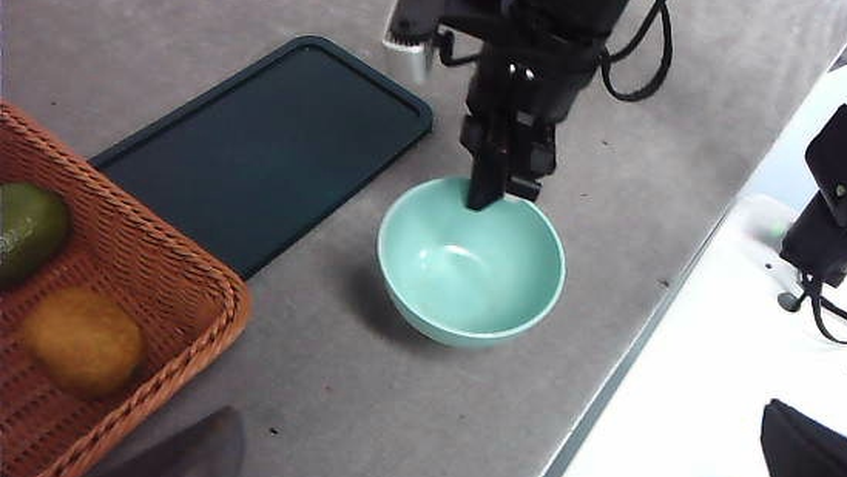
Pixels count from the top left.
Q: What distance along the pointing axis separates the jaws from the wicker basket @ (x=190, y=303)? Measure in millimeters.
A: 310 mm
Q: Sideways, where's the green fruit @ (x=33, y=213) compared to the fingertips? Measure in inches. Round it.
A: Left 12 in
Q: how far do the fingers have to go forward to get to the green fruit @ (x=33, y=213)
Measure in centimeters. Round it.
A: 32 cm
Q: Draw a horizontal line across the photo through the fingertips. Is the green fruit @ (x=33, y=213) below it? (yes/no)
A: No
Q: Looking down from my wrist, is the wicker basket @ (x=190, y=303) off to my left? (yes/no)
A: Yes
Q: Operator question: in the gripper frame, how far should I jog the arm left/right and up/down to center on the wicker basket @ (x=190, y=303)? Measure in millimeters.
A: Left 205 mm, down 118 mm
